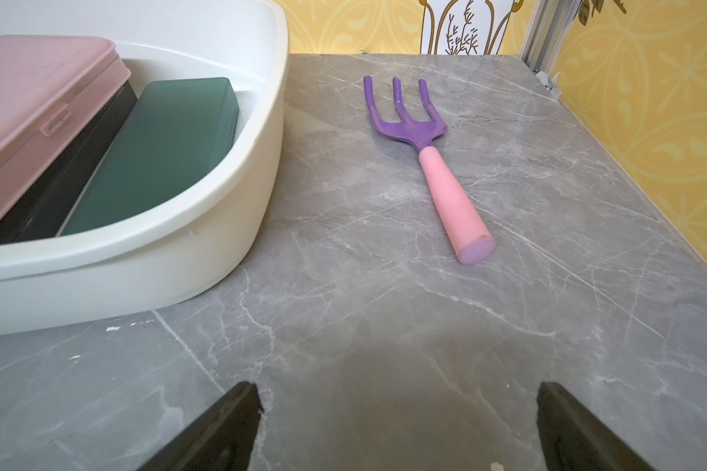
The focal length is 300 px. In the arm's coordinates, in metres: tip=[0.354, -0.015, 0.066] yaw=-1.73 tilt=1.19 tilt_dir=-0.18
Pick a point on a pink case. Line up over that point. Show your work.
Pink case: pixel (38, 84)
Where the gripper would land: (382, 436)
Error right in the picture ≈ -0.236 m
Error up in the picture ≈ 0.169 m
Picture right, in the arm's axes = (cos(yaw), sin(yaw)) = (cos(-1.73), sin(-1.73)) = (-0.159, -0.987)
Picture up, in the arm's axes = (-sin(yaw), cos(yaw)) = (0.987, -0.159)
Move = error right × picture right + error up × picture up = -0.236 × (-0.159, -0.987) + 0.169 × (0.987, -0.159) = (0.204, 0.206) m
Goal = tip + move = (0.354, -0.015) + (0.204, 0.206) = (0.558, 0.191) m
Length of the move = √(0.204² + 0.206²) = 0.290 m
Lined up to begin with (within 0.02 m)? 0.290 ≥ 0.02, so no
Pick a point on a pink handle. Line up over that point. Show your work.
Pink handle: pixel (470, 238)
Where the gripper would land: (382, 436)
Error right in the picture ≈ 0.053 m
Error up in the picture ≈ 0.098 m
Picture right, in the arm's axes = (cos(yaw), sin(yaw)) = (cos(-1.73), sin(-1.73)) = (-0.159, -0.987)
Picture up, in the arm's axes = (-sin(yaw), cos(yaw)) = (0.987, -0.159)
Move = error right × picture right + error up × picture up = 0.053 × (-0.159, -0.987) + 0.098 × (0.987, -0.159) = (0.088, -0.068) m
Goal = tip + move = (0.354, -0.015) + (0.088, -0.068) = (0.442, -0.083) m
Length of the move = √(0.088² + (-0.068)²) = 0.111 m
Lined up to begin with (within 0.02 m)? 0.111 ≥ 0.02, so no
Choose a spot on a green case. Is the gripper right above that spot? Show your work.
Green case: pixel (173, 139)
Where the gripper would land: (382, 436)
Error right in the picture ≈ -0.160 m
Error up in the picture ≈ 0.164 m
Picture right, in the arm's axes = (cos(yaw), sin(yaw)) = (cos(-1.73), sin(-1.73)) = (-0.159, -0.987)
Picture up, in the arm's axes = (-sin(yaw), cos(yaw)) = (0.987, -0.159)
Move = error right × picture right + error up × picture up = -0.160 × (-0.159, -0.987) + 0.164 × (0.987, -0.159) = (0.187, 0.132) m
Goal = tip + move = (0.354, -0.015) + (0.187, 0.132) = (0.541, 0.117) m
Length of the move = √(0.187² + 0.132²) = 0.229 m
Lined up (within 0.02 m)? 0.229 ≥ 0.02, so no
